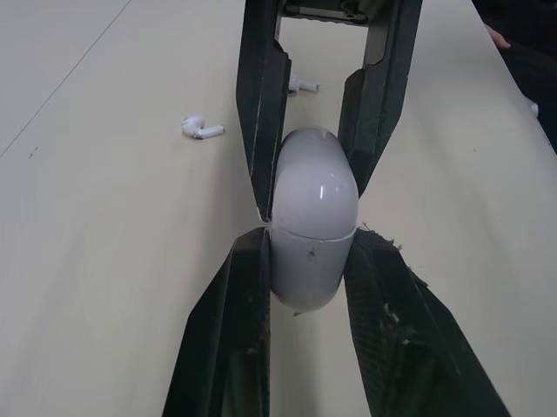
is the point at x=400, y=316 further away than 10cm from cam Nope
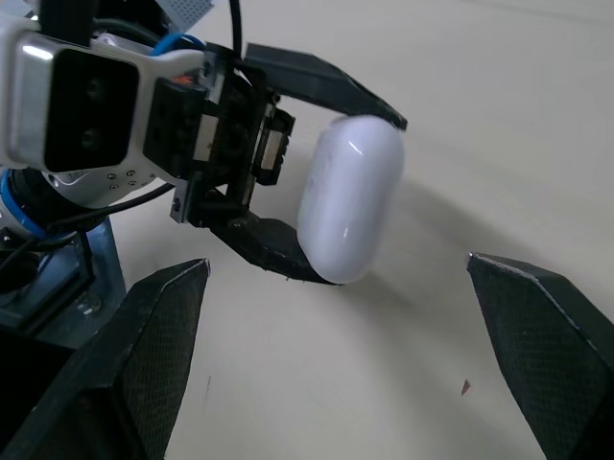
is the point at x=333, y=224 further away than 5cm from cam Yep
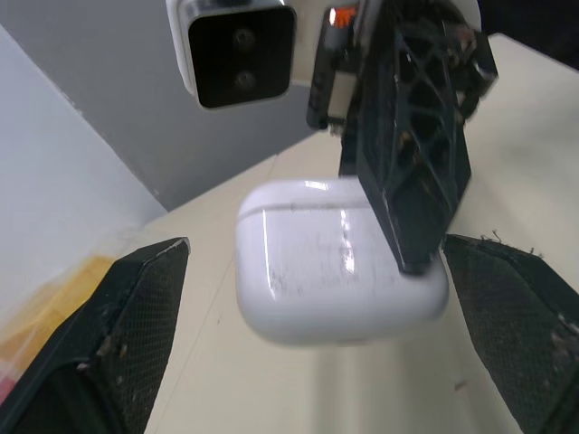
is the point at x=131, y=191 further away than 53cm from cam Yep
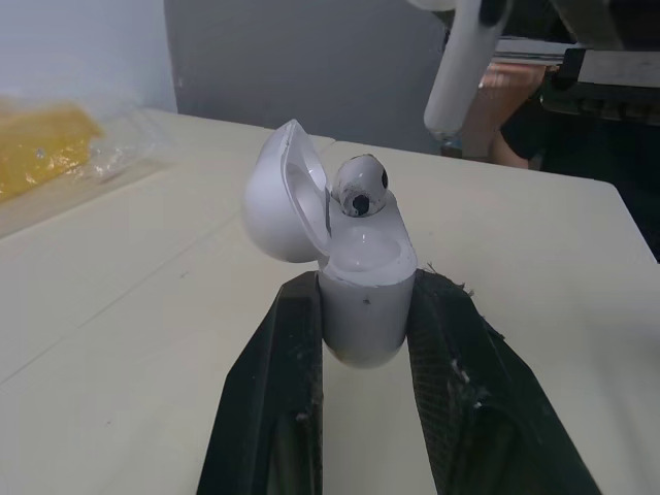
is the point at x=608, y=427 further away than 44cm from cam Nope
